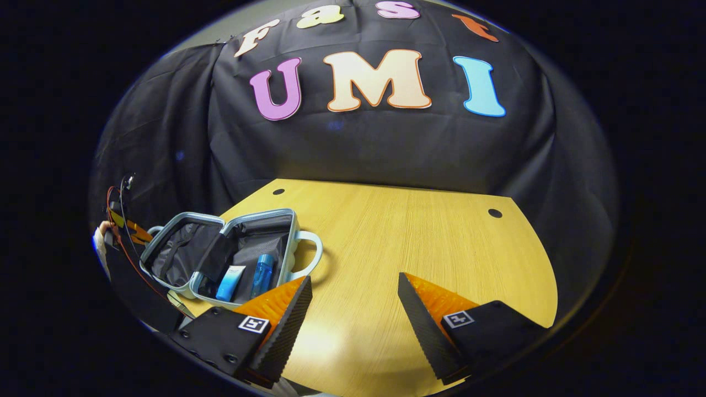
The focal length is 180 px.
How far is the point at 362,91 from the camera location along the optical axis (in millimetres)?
501

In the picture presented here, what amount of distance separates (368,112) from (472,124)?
0.376 m

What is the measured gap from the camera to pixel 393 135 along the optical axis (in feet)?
1.873

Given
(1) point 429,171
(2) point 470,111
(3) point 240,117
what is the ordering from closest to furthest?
(2) point 470,111
(1) point 429,171
(3) point 240,117

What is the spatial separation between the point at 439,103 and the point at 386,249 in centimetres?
54.7

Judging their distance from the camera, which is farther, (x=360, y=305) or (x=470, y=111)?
(x=470, y=111)

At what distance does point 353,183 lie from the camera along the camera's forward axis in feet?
2.477

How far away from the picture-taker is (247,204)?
2.207ft

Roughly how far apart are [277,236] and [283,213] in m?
0.077

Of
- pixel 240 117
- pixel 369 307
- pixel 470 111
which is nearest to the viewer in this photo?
pixel 369 307

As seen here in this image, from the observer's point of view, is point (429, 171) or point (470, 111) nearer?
point (470, 111)

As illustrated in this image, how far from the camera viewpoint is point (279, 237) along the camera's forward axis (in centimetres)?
44.8

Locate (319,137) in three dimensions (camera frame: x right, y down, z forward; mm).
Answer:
(-134, -305, 656)

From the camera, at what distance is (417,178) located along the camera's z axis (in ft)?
2.095

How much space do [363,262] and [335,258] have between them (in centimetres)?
6.7

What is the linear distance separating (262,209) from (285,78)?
62.8cm

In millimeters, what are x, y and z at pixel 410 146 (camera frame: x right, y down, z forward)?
(204, -234, 574)

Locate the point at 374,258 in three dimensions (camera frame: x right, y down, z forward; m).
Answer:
(0.049, 0.139, 0.387)

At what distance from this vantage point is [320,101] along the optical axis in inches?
22.06

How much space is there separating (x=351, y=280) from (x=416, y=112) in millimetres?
592

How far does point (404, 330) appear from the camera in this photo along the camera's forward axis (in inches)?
8.71

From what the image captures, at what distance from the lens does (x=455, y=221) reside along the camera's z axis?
470 mm

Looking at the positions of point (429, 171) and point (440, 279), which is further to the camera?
point (429, 171)
